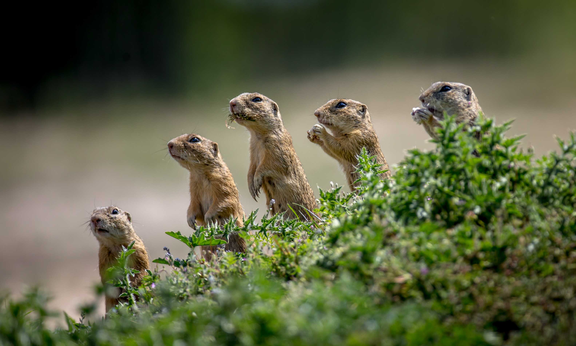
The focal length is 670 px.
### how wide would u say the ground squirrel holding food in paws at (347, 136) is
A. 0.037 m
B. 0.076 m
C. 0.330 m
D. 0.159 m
B. 0.076 m

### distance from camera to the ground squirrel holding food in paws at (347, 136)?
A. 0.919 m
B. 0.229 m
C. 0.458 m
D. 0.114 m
A. 0.919 m

